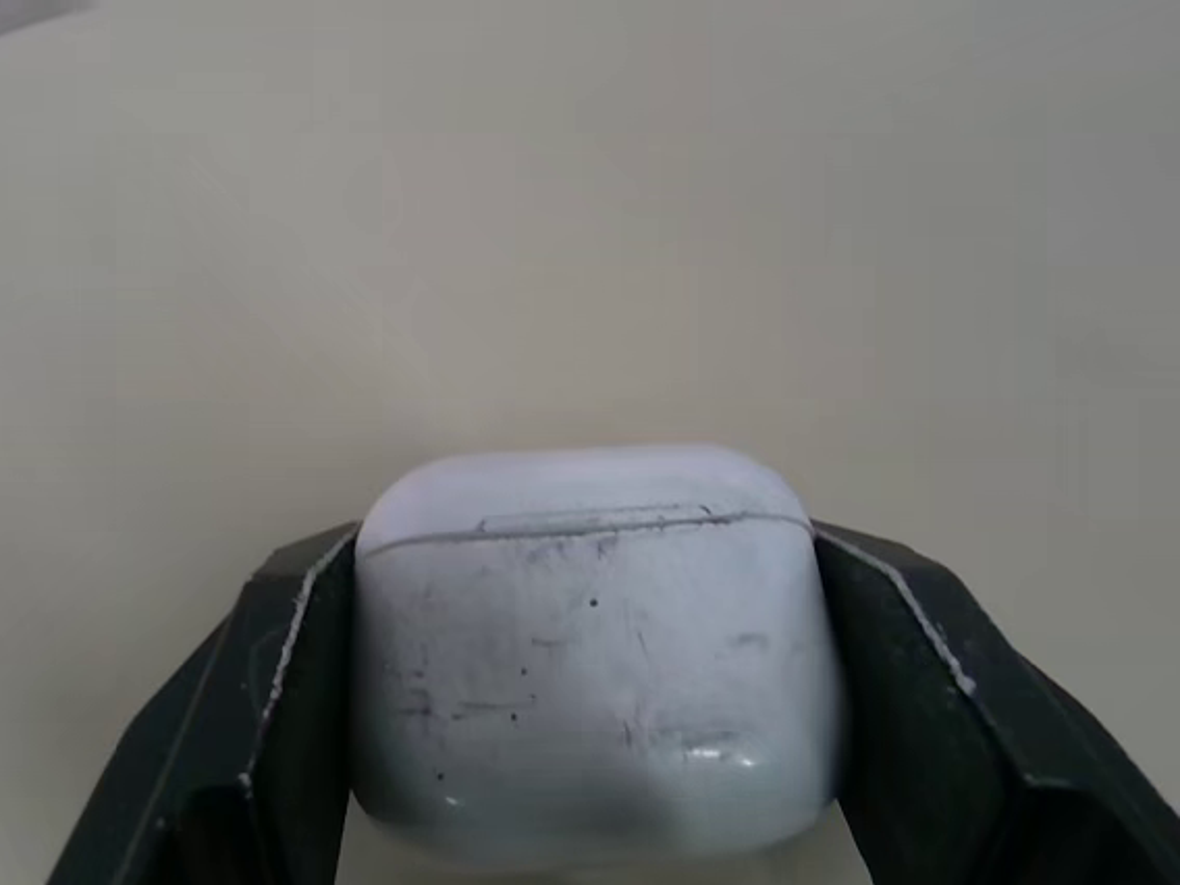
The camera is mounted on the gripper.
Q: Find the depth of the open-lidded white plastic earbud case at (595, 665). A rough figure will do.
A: The camera is 7 cm from the open-lidded white plastic earbud case at (595, 665).
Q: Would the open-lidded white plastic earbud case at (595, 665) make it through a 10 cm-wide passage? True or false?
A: true
